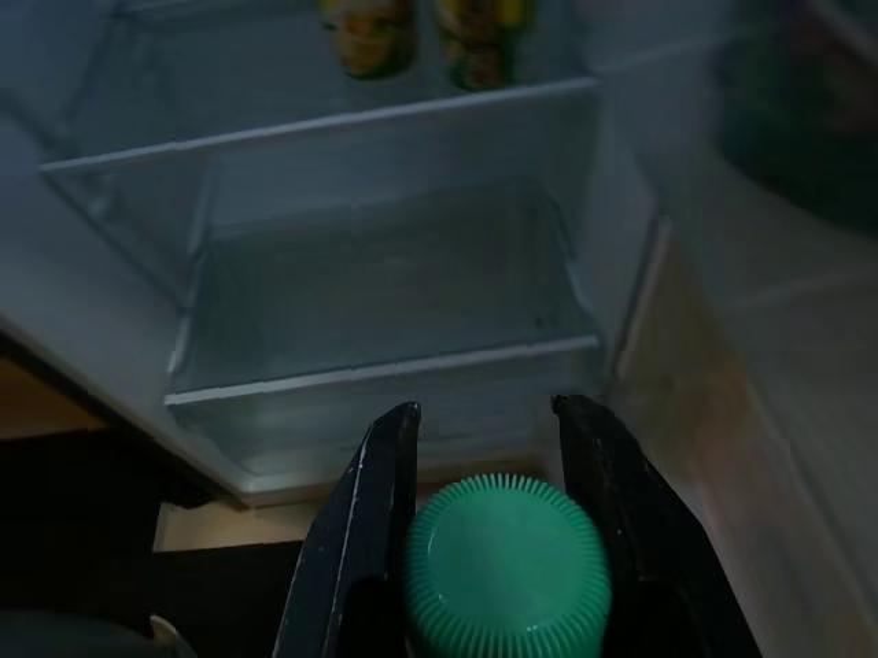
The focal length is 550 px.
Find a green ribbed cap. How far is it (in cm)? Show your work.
Position in the image: (508, 575)
Edges: (405, 566), (607, 566)
Size in pixels = 607 - 405 = 202 px
Physical size ≈ 2.7 cm
Depth = focal length * physical size / size in pixels = 550 * 2.7 / 202 = 7.4 cm
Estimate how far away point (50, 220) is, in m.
0.404
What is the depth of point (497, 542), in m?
0.075
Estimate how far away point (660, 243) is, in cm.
36.9
